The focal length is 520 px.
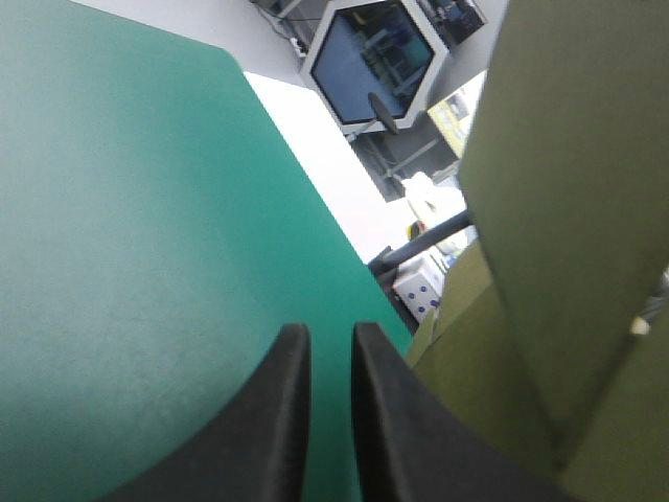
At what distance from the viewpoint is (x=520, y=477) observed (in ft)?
0.205

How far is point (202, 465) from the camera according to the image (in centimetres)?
6.5

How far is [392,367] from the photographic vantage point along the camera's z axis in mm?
94

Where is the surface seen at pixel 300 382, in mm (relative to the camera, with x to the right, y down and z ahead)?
(-6, 29, 97)

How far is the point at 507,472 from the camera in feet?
0.209

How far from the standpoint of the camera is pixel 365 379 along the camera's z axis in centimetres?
9.4

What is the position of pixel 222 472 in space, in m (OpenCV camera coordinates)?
(-0.013, 0.030, 0.063)

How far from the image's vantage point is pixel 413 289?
98.4 centimetres

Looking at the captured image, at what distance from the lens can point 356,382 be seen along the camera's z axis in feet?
0.343

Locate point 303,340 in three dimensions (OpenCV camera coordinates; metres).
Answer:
(-0.005, 0.024, 0.106)

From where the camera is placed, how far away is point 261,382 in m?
0.089

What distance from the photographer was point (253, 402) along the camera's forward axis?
8.3 cm
